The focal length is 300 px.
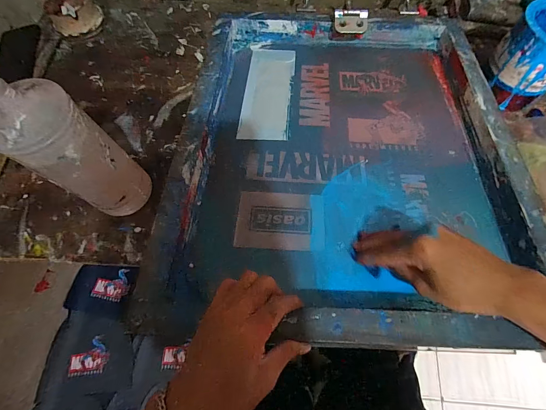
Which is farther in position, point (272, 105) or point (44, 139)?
point (272, 105)

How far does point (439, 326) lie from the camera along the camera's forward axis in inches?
11.32

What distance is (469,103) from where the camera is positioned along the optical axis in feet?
1.44

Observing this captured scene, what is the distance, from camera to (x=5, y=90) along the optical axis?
10.54 inches

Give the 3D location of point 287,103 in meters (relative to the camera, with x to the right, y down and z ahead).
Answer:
(0.025, -0.171, 0.484)

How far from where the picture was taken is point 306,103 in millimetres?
481

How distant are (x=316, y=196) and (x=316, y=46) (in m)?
0.34

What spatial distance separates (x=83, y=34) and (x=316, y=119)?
19.96 inches

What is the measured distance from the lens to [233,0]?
655 mm

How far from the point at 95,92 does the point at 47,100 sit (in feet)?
1.01

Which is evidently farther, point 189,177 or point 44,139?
point 189,177

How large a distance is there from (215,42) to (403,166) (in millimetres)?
377

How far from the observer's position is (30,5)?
2.467ft

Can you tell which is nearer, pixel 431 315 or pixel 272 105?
pixel 431 315

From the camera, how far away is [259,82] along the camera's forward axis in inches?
20.16

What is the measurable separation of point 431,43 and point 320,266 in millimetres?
495

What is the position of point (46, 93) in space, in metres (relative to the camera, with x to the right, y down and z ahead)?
(-0.216, -0.107, 0.290)

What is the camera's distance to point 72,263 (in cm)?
44.9

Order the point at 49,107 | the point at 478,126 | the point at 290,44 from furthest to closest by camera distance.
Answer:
the point at 290,44, the point at 478,126, the point at 49,107

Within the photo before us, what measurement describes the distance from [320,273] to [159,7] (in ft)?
2.15

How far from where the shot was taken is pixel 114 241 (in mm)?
453

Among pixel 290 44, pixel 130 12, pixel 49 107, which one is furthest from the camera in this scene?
pixel 130 12

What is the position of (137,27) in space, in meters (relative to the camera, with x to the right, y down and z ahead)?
(-0.279, -0.369, 0.608)
